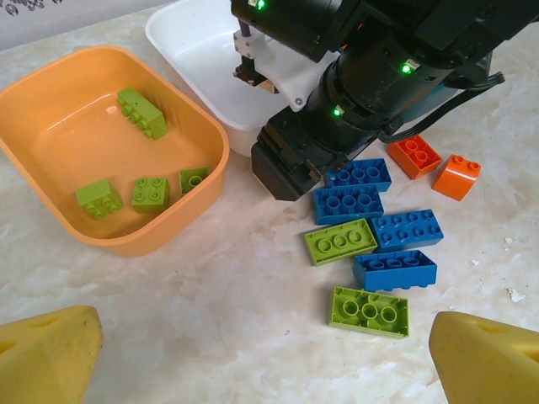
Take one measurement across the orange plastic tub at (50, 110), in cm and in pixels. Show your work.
Real size ≈ 16.2 cm
Opposite edges: (42, 199), (178, 92)
Apparent size = √((178 - 42)² + (199 - 92)²) = 173 px
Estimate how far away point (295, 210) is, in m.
0.347
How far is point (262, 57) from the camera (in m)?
0.249
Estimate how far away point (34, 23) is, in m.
0.475
